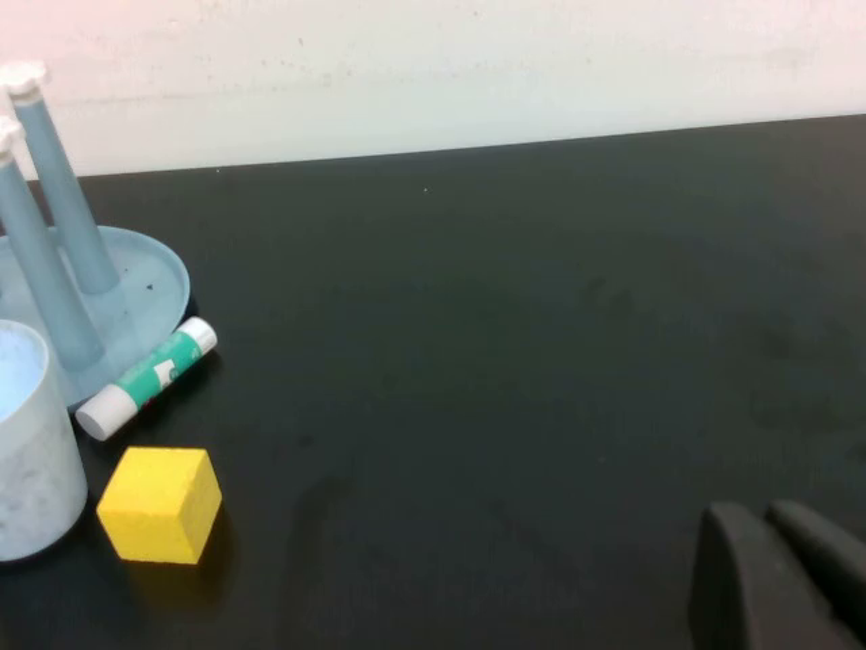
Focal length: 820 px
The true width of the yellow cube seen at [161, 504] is 4.3 cm.
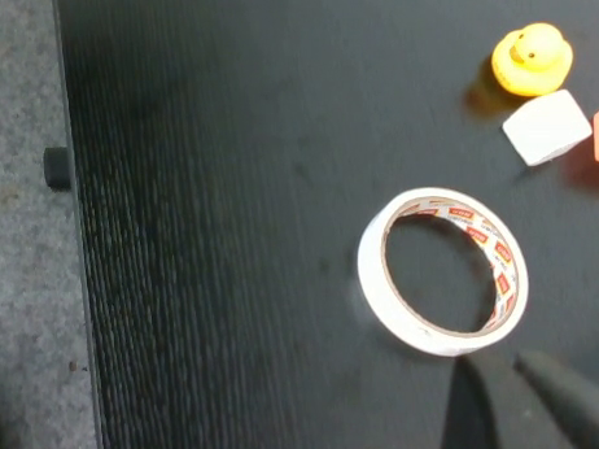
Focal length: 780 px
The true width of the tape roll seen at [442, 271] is 9.1 cm.
